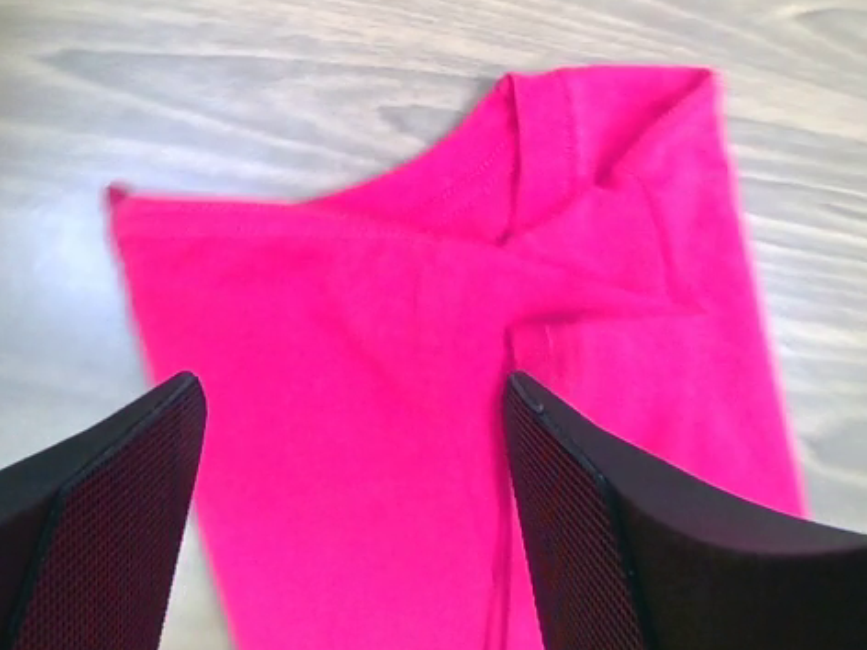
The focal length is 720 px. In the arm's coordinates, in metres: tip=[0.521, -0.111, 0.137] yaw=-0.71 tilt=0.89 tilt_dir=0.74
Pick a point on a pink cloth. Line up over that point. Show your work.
Pink cloth: at (561, 245)
Where the gripper would land: (320, 342)
Error right in the picture: about 0.093 m
Error up in the picture: about 0.035 m
Picture right, in the arm's axes = (cos(yaw), sin(yaw)) = (cos(-0.71), sin(-0.71)) = (0.758, -0.652)
Picture up, in the arm's axes = (-sin(yaw), cos(yaw)) = (0.652, 0.758)
Move = error right * picture right + error up * picture up = 0.093 * (0.758, -0.652) + 0.035 * (0.652, 0.758) = (0.093, -0.034) m
New position = tip + move = (0.521, -0.111) + (0.093, -0.034) = (0.614, -0.145) m
Distance to move = sqrt(0.093^2 + (-0.034)^2) = 0.099 m
Lined up to begin with (within 0.02 m)? 0.099 >= 0.02, so no
